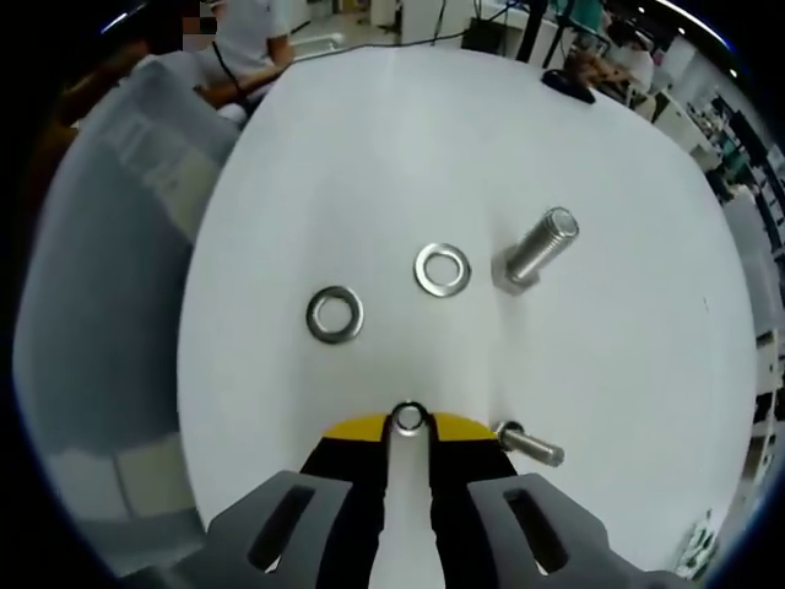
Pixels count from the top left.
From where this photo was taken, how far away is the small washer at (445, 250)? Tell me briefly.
It's 16.5 cm away.
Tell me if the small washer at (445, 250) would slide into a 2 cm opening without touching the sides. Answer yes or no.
No
